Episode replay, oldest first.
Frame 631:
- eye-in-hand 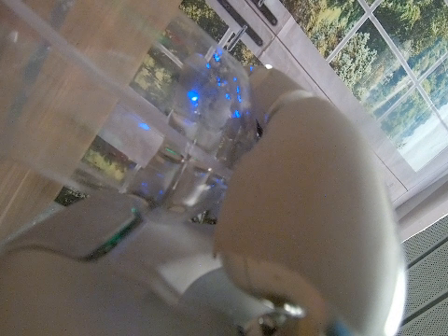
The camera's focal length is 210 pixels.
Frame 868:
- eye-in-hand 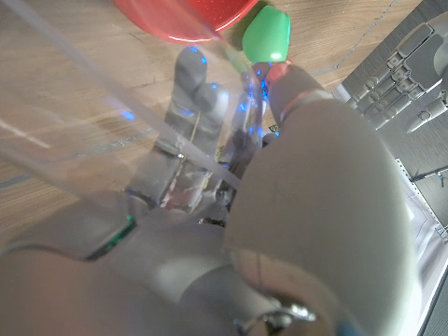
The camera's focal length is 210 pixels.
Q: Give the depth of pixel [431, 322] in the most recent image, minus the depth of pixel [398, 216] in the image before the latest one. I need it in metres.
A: 0.639 m
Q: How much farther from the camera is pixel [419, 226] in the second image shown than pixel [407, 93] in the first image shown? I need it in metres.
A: 0.369 m
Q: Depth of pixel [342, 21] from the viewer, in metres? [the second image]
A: 0.463 m
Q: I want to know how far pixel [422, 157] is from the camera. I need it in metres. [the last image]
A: 1.551 m
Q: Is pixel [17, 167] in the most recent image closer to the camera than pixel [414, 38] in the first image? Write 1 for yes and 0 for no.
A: 1
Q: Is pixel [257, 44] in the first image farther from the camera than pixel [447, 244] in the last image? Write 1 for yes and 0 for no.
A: 0
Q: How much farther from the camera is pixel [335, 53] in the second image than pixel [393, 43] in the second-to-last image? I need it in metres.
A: 0.167 m
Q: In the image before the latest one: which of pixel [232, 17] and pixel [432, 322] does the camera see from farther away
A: pixel [432, 322]
